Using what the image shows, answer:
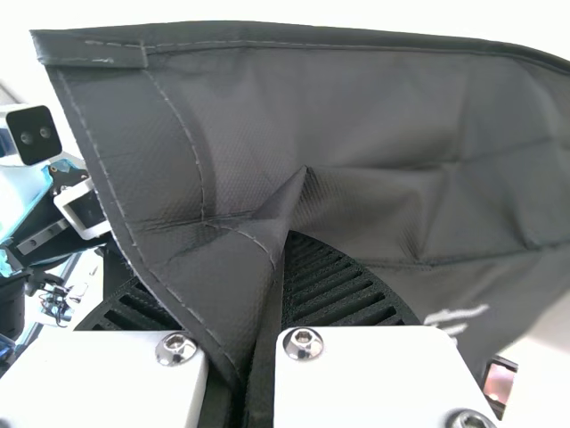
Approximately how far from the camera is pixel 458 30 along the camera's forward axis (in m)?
0.458

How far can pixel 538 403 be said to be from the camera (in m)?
0.331

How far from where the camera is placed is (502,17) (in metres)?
0.417

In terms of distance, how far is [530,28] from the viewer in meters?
0.417

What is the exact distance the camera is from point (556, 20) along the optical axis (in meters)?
0.397

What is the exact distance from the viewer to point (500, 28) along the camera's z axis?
43.0 cm

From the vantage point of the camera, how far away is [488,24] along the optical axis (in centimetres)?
43.3

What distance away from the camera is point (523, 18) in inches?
16.08
